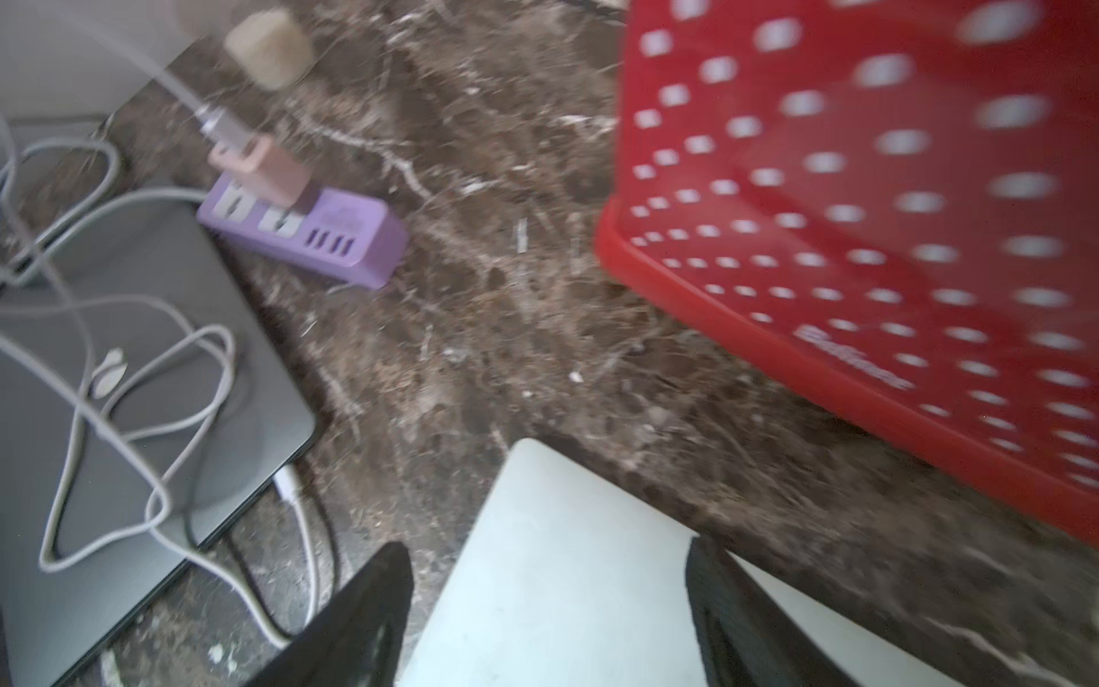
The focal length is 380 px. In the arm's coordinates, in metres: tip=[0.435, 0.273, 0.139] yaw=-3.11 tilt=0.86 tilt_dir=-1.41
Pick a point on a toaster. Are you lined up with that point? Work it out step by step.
Toaster: pixel (862, 208)
Going straight down, the gripper lands at: (579, 534)
Error right in the picture ≈ 0.090 m
Error up in the picture ≈ 0.086 m
Picture right, in the arm's axes = (cos(yaw), sin(yaw)) = (cos(-3.11), sin(-3.11)) = (-1.000, -0.032)
Picture up, in the arm's axes = (-sin(yaw), cos(yaw)) = (0.032, -1.000)
Move = error right × picture right + error up × picture up = 0.090 × (-1.000, -0.032) + 0.086 × (0.032, -1.000) = (-0.087, -0.089) m
New position = tip + move = (0.435, 0.273) + (-0.087, -0.089) = (0.348, 0.184) m
Length of the move = √((-0.087)² + (-0.089)²) = 0.124 m
Lined up (within 0.02 m)? 0.124 ≥ 0.02, so no
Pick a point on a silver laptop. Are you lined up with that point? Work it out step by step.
Silver laptop: pixel (565, 594)
Going straight down, the gripper lands at: (579, 534)
Error right in the picture ≈ -0.008 m
Error up in the picture ≈ -0.025 m
Picture right, in the arm's axes = (cos(yaw), sin(yaw)) = (cos(-3.11), sin(-3.11)) = (-1.000, -0.032)
Picture up, in the arm's axes = (-sin(yaw), cos(yaw)) = (0.032, -1.000)
Move = error right × picture right + error up × picture up = -0.008 × (-1.000, -0.032) + (-0.025) × (0.032, -1.000) = (0.007, 0.025) m
New position = tip + move = (0.435, 0.273) + (0.007, 0.025) = (0.442, 0.298) m
Length of the move = √(0.007² + 0.025²) = 0.026 m
Lined up (within 0.02 m)? 0.026 ≥ 0.02, so no
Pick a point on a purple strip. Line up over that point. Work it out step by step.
Purple strip: pixel (351, 244)
Going straight down, the gripper lands at: (579, 534)
Error right in the picture ≈ -0.148 m
Error up in the picture ≈ 0.162 m
Picture right, in the arm's axes = (cos(yaw), sin(yaw)) = (cos(-3.11), sin(-3.11)) = (-1.000, -0.032)
Picture up, in the arm's axes = (-sin(yaw), cos(yaw)) = (0.032, -1.000)
Move = error right × picture right + error up × picture up = -0.148 × (-1.000, -0.032) + 0.162 × (0.032, -1.000) = (0.153, -0.157) m
New position = tip + move = (0.435, 0.273) + (0.153, -0.157) = (0.588, 0.116) m
Length of the move = √(0.153² + (-0.157)²) = 0.219 m
Lined up to begin with (within 0.02 m)? 0.219 ≥ 0.02, so no
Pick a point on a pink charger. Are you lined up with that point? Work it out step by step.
Pink charger: pixel (268, 169)
Going straight down, the gripper lands at: (579, 534)
Error right in the picture ≈ -0.184 m
Error up in the picture ≈ 0.189 m
Picture right, in the arm's axes = (cos(yaw), sin(yaw)) = (cos(-3.11), sin(-3.11)) = (-1.000, -0.032)
Picture up, in the arm's axes = (-sin(yaw), cos(yaw)) = (0.032, -1.000)
Move = error right × picture right + error up × picture up = -0.184 × (-1.000, -0.032) + 0.189 × (0.032, -1.000) = (0.190, -0.183) m
New position = tip + move = (0.435, 0.273) + (0.190, -0.183) = (0.625, 0.090) m
Length of the move = √(0.190² + (-0.183)²) = 0.264 m
Lined up (within 0.02 m)? 0.264 ≥ 0.02, so no
